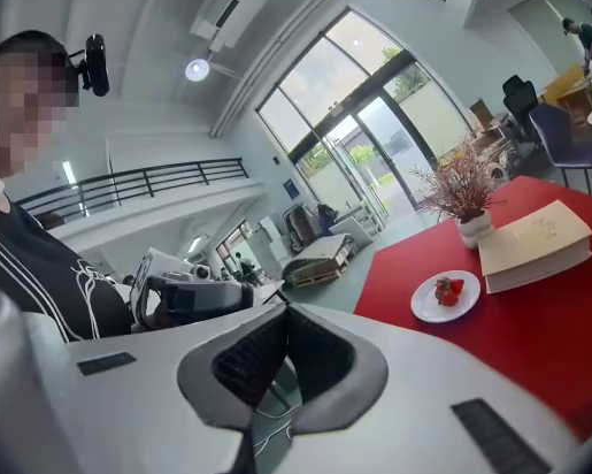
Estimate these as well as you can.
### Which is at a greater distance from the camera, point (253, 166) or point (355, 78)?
Point (253, 166)

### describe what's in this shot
A gripper's view of a bright, high-ceilinged room, with a red table holding strawberries on a plate, a thick book and a vase of dried flowers, and a person standing on the left.

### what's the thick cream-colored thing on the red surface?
a book

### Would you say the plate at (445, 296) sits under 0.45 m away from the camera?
Yes

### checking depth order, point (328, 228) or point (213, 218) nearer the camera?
Point (328, 228)

